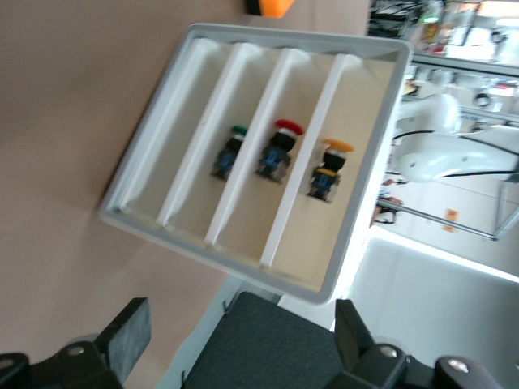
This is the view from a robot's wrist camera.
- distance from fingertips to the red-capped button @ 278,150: 26.3cm
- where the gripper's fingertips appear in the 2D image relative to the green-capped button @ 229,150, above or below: below
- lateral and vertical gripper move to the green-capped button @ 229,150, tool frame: 3.4cm left and 10.4cm up
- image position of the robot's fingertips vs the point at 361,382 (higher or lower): higher
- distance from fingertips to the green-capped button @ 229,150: 30.0cm
